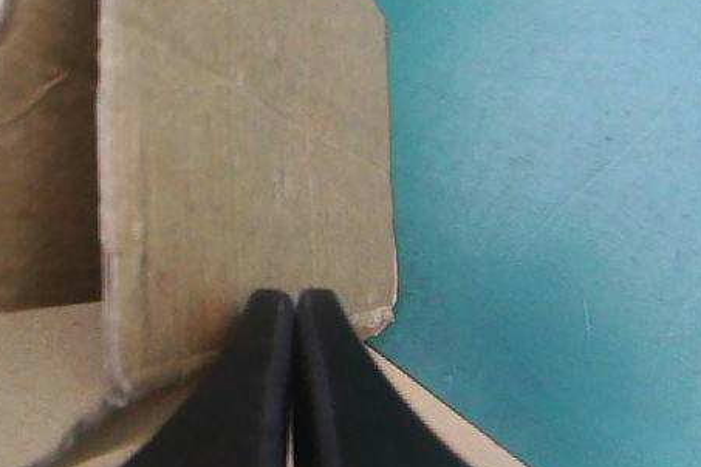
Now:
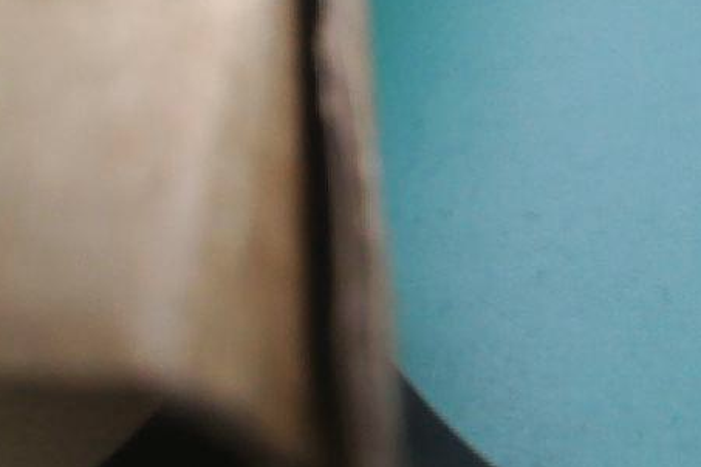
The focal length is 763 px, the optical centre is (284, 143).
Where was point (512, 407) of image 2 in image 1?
[533, 22]
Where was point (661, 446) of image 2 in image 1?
[642, 52]
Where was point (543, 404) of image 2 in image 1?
[557, 20]
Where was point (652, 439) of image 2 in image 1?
[636, 47]
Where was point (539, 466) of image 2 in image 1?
[544, 62]
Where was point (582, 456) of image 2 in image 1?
[578, 57]
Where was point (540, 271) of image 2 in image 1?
out of view
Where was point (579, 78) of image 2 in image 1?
out of view
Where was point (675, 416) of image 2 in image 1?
[659, 32]
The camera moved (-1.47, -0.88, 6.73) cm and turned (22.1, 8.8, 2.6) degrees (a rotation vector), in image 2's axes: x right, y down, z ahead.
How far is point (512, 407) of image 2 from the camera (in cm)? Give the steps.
In image 1: (533, 22)
Lens distortion: small
With the camera's turn undone = (533, 22) rotated by (-22.1, -8.8, -2.6) degrees = (411, 311)
Shift in x = 411 - 512 = -101 px
Pixels from centre = 411 - 284 = 127 px
Depth = (focal length * move right - pixels from centre * move ahead) / shift = (763 * (-1.47) - 127 * 6.73) / (-101) = (-1121.61 - 854.71) / (-101) = -1976.32 / (-101) = 19.6 cm
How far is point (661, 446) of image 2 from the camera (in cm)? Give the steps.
In image 1: (642, 52)
Lens distortion: small
With the camera's turn undone = (642, 52) rotated by (-22.1, -8.8, -2.6) degrees = (516, 335)
Shift in x = 516 - 661 = -145 px
Pixels from centre = 516 - 284 = 232 px
Depth = (focal length * move right - pixels from centre * move ahead) / shift = (763 * (-1.47) - 232 * 6.73) / (-145) = (-1121.61 - 1561.36) / (-145) = -2682.97 / (-145) = 18.5 cm
